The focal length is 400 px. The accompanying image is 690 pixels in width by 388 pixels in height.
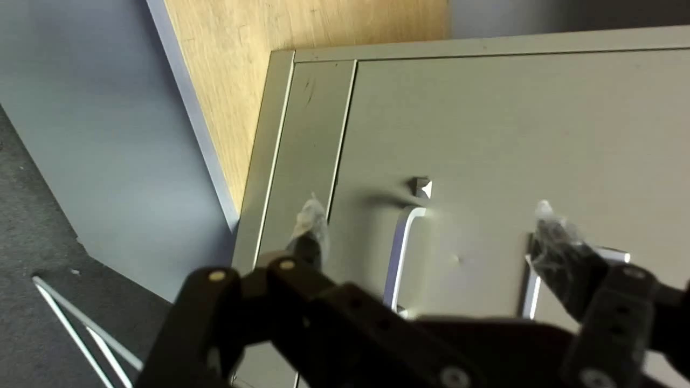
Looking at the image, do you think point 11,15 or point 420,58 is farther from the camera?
point 11,15

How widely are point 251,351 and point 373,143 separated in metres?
0.260

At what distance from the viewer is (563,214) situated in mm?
265

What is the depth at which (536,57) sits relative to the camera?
0.266 metres

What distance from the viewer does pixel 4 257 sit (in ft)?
3.127

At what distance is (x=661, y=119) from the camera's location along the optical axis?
0.233 metres

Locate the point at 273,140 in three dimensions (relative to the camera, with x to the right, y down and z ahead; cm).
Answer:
(-8.2, -5.8, 43.0)

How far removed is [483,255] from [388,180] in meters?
0.101

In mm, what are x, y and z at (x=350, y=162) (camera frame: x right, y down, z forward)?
(2, -30, 372)

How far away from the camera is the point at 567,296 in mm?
135

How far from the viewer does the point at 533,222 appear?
0.908 feet

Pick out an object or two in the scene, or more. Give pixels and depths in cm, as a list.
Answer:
- handle (400, 253): 30.3 cm

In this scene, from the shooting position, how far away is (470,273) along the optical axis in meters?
0.300

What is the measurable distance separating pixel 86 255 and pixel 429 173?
3.666 ft

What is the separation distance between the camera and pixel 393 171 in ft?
1.130

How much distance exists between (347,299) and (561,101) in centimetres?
23.7

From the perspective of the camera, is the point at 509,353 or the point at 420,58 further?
the point at 420,58

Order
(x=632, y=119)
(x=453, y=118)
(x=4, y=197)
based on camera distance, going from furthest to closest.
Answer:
(x=4, y=197)
(x=453, y=118)
(x=632, y=119)
